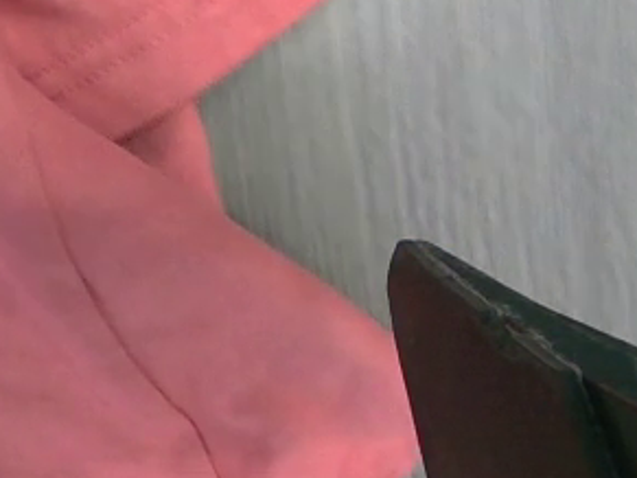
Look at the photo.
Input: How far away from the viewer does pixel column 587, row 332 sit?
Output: 4.3 in.
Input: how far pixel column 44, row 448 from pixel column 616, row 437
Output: 5.9 in.
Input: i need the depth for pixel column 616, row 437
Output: 3.3 in.
